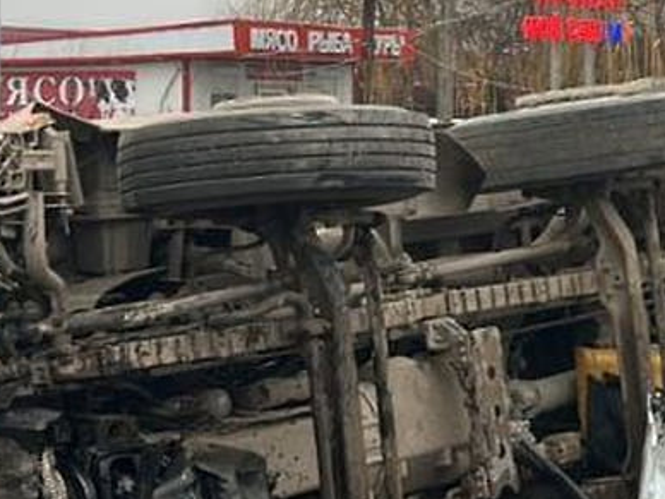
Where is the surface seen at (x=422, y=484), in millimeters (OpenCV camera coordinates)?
(283, 742, 5808)

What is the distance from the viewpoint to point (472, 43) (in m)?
34.1

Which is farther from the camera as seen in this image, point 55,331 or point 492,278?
point 492,278

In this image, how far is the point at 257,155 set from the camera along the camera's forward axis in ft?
16.3

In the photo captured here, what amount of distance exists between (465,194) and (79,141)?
166 centimetres

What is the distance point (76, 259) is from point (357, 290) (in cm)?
85

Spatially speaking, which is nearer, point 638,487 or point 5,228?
point 5,228

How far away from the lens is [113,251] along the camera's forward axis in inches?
213

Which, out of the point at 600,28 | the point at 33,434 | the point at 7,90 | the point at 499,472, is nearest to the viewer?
the point at 33,434

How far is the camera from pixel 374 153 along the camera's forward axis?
511 cm

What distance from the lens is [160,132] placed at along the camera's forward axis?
4.98 metres

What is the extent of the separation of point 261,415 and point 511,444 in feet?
3.07

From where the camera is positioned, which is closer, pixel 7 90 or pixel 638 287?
pixel 638 287

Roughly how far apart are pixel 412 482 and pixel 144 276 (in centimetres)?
106

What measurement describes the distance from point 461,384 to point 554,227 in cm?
109

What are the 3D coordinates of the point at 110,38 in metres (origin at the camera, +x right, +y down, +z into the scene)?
(-3.90, -3.76, 33.69)

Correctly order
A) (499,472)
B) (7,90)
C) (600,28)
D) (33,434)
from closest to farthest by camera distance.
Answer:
(33,434) → (499,472) → (600,28) → (7,90)

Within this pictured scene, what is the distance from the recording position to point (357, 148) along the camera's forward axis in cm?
509

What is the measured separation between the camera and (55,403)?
512 centimetres

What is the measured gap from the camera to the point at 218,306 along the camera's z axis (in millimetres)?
5250

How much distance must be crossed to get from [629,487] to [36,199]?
8.18 ft

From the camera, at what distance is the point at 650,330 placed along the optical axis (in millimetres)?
6790

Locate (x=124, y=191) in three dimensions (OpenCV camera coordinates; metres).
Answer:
(-0.55, -0.15, 5.02)
